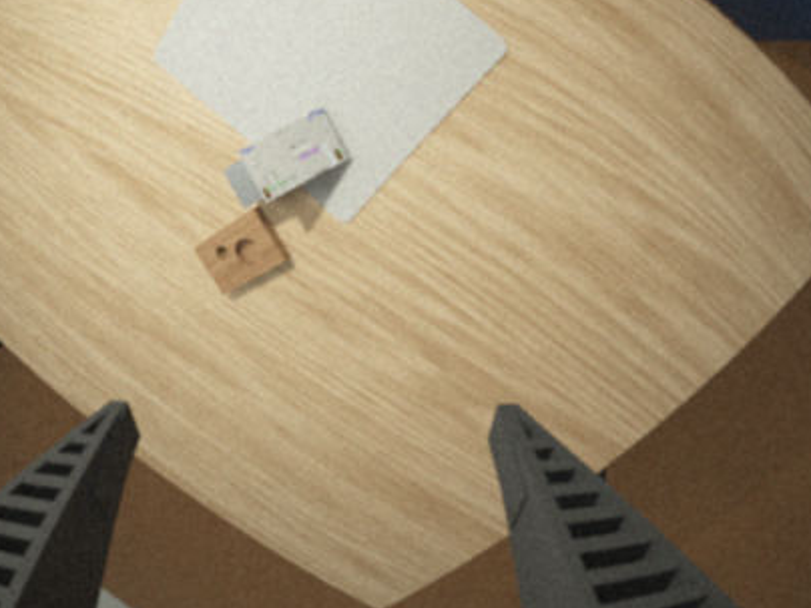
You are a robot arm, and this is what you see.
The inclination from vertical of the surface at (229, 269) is 89°.
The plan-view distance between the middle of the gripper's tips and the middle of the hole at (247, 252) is 23.6 centimeters.
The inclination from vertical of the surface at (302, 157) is 56°.
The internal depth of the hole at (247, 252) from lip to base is 1.1 centimeters.
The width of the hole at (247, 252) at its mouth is 3.1 centimeters.
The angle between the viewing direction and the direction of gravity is 31°.
